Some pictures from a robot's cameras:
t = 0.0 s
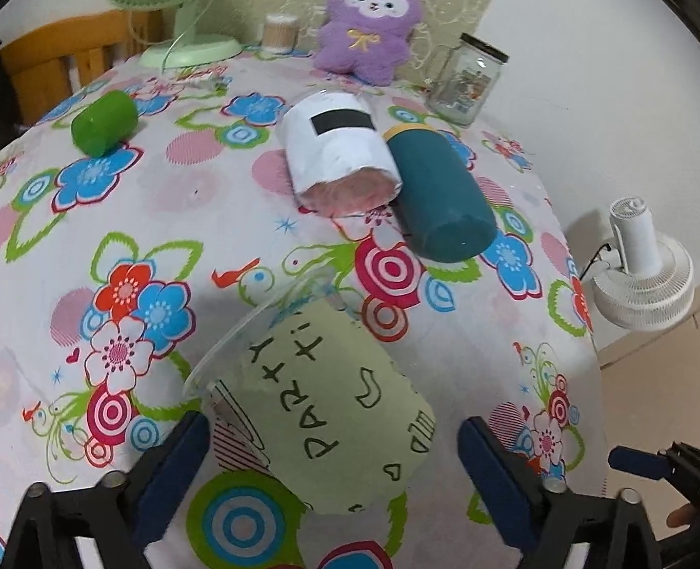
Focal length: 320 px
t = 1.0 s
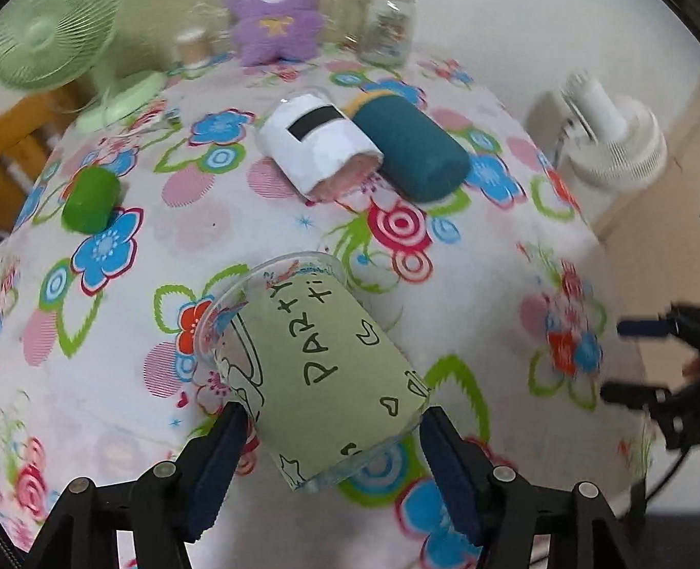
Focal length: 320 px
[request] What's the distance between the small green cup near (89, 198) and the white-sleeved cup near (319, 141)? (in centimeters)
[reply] About 20.4 cm.
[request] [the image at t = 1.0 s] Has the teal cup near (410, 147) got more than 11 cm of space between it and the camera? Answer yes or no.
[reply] Yes.
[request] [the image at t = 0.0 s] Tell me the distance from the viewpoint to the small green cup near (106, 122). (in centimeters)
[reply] About 18.0 cm.
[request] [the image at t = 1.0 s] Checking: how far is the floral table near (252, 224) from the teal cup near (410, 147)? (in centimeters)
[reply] About 13.6 cm.
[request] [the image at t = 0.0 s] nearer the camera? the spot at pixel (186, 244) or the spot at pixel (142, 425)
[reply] The spot at pixel (142, 425).
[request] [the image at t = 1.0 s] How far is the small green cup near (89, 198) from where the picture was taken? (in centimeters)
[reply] About 19.9 cm.
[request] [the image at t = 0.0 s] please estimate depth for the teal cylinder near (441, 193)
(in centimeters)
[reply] About 19.4 cm.
